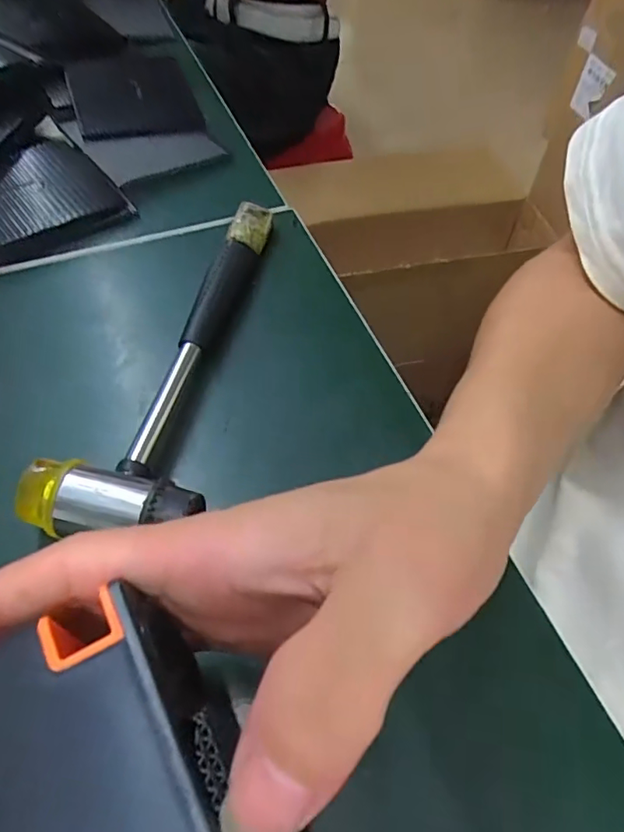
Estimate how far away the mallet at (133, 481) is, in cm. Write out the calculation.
Endpoints: (270, 212), (19, 520)
Actual size: about 22.3 cm
Size in the image = sqrt((270 - 19)^2 + (520 - 212)^2) = 397 px
Focal length: about 560 px
Distance = focal length * actual size / size in the image = 560 * 22.3 / 397 = 31.5 cm
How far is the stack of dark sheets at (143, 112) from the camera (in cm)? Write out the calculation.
Endpoints: (65, 133), (195, 97)
Actual size: about 11.1 cm
Size in the image = sqrt((195 - 65)^2 + (133 - 97)^2) = 135 px
Distance = focal length * actual size / size in the image = 560 * 11.1 / 135 = 46.0 cm
